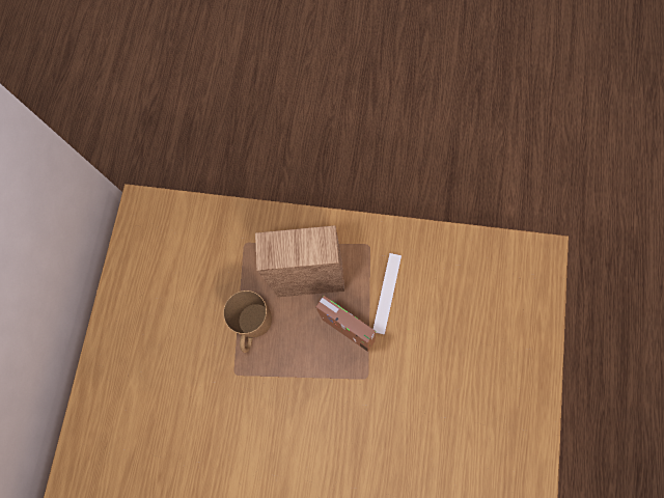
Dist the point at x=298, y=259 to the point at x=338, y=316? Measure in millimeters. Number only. 138
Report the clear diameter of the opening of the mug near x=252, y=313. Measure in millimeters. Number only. 82
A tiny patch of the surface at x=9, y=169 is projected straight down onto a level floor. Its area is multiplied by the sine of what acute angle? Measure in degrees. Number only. 0
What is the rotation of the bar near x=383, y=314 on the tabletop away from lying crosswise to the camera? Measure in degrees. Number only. 76
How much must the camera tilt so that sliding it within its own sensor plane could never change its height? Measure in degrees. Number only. 16
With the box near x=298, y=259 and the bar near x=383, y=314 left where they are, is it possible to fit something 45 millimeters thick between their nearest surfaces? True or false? true
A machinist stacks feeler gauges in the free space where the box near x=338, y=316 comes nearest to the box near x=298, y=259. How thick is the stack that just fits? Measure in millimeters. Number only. 36
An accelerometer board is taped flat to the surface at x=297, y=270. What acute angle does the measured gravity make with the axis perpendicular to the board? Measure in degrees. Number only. 88
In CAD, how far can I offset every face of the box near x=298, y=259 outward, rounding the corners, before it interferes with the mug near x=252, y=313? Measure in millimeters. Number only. 26
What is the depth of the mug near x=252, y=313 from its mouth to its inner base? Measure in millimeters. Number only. 104
